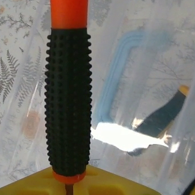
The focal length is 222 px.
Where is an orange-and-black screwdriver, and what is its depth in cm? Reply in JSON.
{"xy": [67, 67], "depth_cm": 6.1}
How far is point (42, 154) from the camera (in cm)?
31.4
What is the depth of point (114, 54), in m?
0.27
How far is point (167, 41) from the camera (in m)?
0.24
